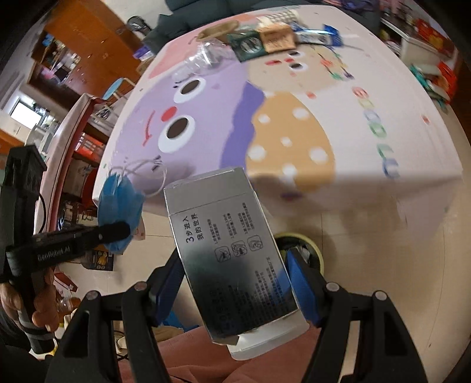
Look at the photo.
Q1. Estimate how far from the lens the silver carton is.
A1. About 10.9 cm.

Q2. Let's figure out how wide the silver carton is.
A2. About 6.0 cm.

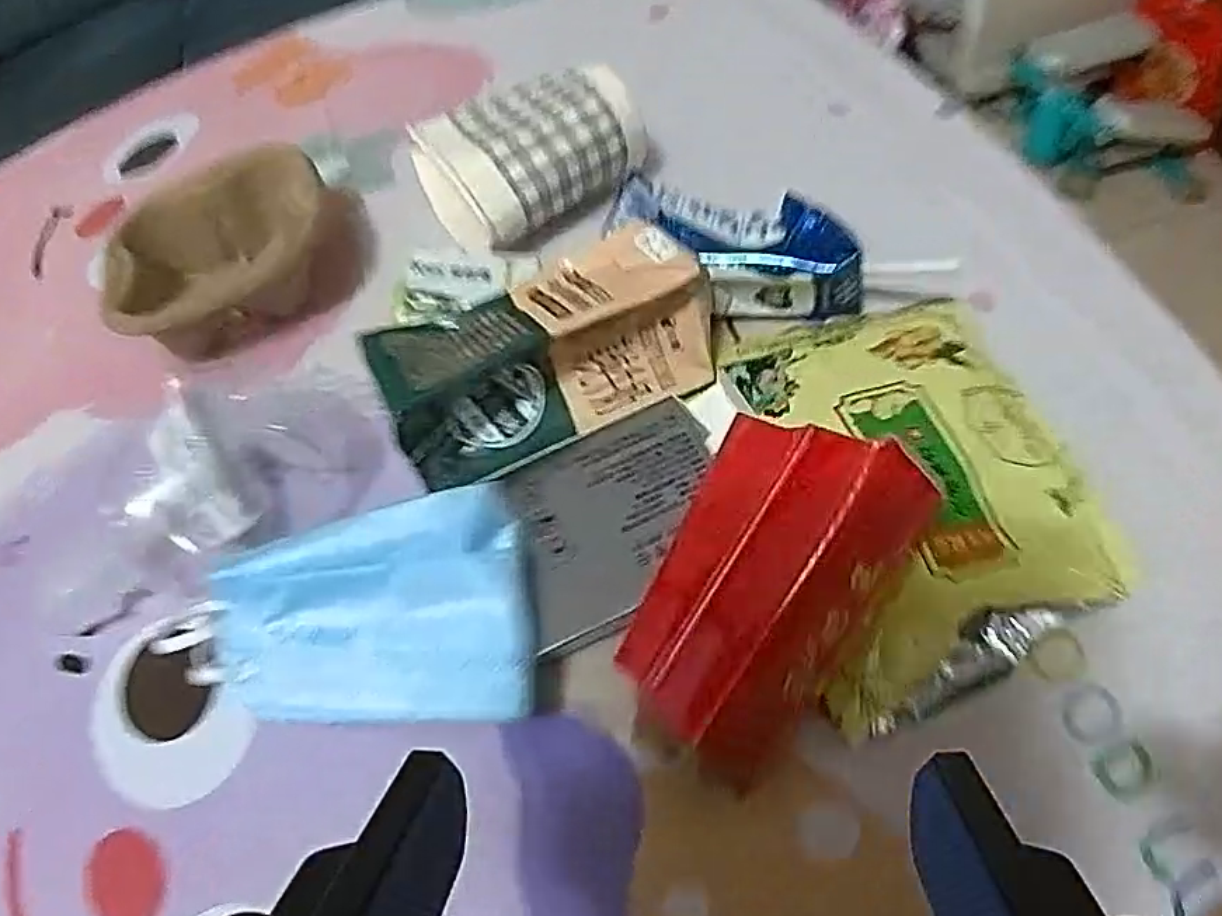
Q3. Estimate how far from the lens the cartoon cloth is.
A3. About 23.7 cm.

